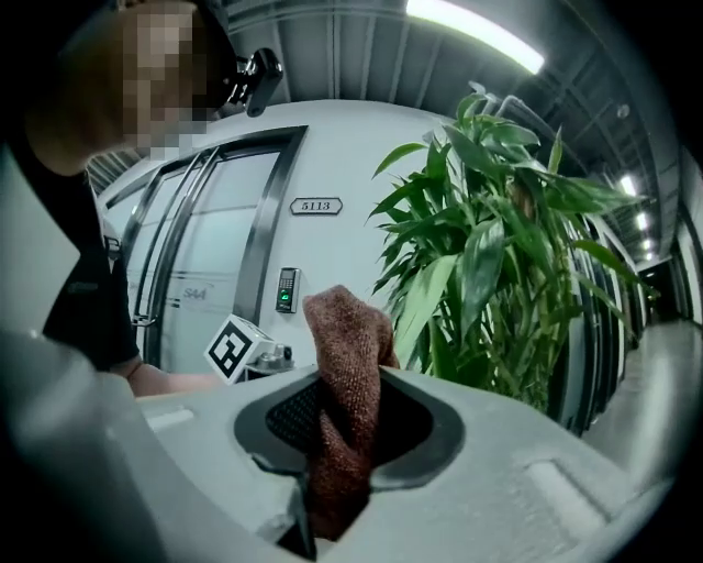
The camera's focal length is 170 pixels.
[request] Please report the distance between the lens and the cloth located at 342,363.
[reply] about 3.2 inches
[request] Between the cloth located at 342,363 and pixel 378,151, what's the distance?
[reply] about 48.6 inches
[request] What's the z-distance of pixel 336,184 from the camera?
[reply] about 32.4 inches
[request] between pixel 300,192 and pixel 422,356 which is further from camera
[reply] pixel 300,192
[request] does the camera sit more than 12 inches from pixel 433,301
Answer yes or no.
[reply] no
[request] What is the distance between the camera and pixel 378,151?
[reply] about 35.9 inches
[request] What's the distance from my viewpoint to pixel 205,282?
[reply] about 28.3 inches
[request] how far apart pixel 336,184 and pixel 417,210
[reply] about 25.1 inches
